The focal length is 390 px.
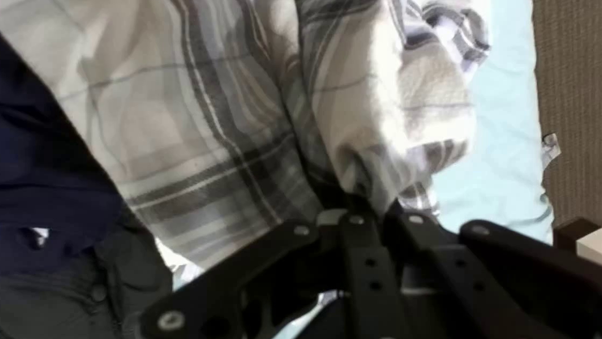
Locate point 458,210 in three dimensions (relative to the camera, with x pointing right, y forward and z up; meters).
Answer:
(0.191, 0.482, -0.050)

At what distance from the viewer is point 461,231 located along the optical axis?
12.7 cm

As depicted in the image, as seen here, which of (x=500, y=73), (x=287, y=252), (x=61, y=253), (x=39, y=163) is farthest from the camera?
(x=500, y=73)

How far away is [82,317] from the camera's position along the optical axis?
12.04 inches

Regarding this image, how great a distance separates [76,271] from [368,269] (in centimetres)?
29.0

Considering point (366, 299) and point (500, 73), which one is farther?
point (500, 73)

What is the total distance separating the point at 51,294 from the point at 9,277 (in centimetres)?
3.1

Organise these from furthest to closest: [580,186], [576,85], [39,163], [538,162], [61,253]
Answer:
[580,186]
[576,85]
[538,162]
[61,253]
[39,163]

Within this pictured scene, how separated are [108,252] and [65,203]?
86mm

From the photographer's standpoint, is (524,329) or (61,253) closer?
(524,329)

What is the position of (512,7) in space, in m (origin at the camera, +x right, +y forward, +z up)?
(0.224, 0.419, 0.172)

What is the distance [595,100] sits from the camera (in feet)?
5.085

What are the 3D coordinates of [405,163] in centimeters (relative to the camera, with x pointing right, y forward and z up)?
(3.5, 13.4, 0.2)

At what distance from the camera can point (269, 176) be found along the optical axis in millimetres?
156

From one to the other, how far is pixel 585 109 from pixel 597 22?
32.5 cm

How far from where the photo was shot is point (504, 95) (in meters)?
0.452

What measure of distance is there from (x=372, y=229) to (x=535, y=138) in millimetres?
451

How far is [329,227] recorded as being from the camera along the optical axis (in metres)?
0.131

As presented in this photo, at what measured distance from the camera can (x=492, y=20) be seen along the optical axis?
16.45 inches

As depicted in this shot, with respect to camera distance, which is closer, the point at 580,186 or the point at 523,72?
the point at 523,72

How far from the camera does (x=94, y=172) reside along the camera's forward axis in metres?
0.261

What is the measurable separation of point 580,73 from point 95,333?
174.5 cm

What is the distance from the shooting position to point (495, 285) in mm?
91
